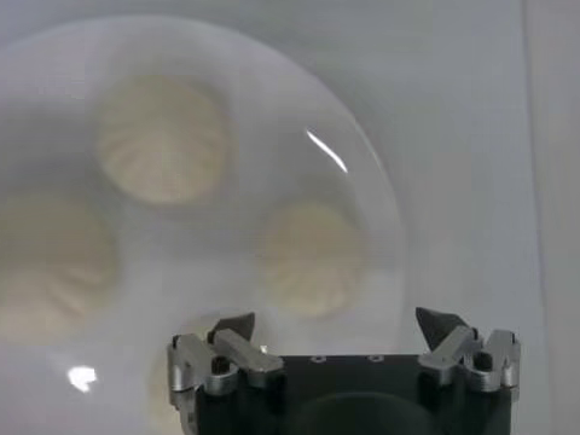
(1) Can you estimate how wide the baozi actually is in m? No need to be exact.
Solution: 0.08 meters
